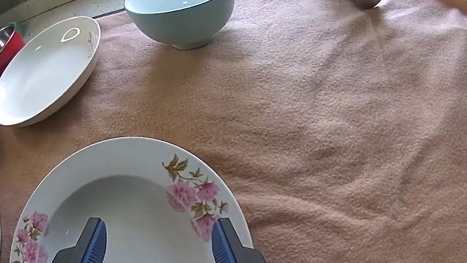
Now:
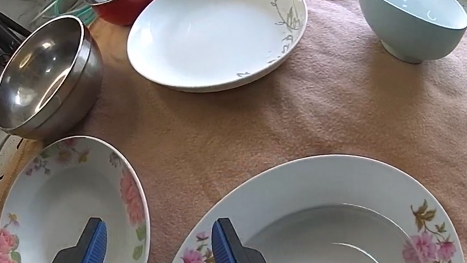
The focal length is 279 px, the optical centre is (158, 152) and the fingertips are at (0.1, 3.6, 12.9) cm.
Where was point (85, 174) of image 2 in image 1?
out of view
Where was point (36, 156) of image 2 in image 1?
out of view
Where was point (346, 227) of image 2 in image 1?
[120, 193]
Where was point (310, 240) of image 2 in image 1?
[97, 209]
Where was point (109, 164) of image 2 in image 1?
out of view
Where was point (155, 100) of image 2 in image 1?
[12, 137]
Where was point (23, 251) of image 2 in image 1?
out of view
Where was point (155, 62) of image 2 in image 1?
[8, 110]
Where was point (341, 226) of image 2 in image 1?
[116, 194]
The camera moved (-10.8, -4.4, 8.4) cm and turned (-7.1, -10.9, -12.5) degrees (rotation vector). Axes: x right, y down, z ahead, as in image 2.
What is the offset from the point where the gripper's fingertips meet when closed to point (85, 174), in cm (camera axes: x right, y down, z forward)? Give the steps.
Same point in image 1: out of view, so can't triangulate
Depth ≈ 24.5 cm
Right of the camera ≈ -6.6 cm
Down from the camera ≈ 2.0 cm
Offset = (right, down, depth) - fingertips = (-6.6, 2.0, 24.5) - (0.1, 3.6, 12.9) = (-6.7, -1.6, 11.6) cm
Between the fingers? no
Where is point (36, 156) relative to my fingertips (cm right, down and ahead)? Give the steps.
Same point in image 1: out of view, so can't triangulate
Depth ≈ 26.1 cm
Right of the camera ≈ -12.2 cm
Down from the camera ≈ 0.3 cm
Offset = (right, down, depth) - fingertips = (-12.2, 0.3, 26.1) - (0.1, 3.6, 12.9) = (-12.3, -3.3, 13.2) cm
Between the fingers? no
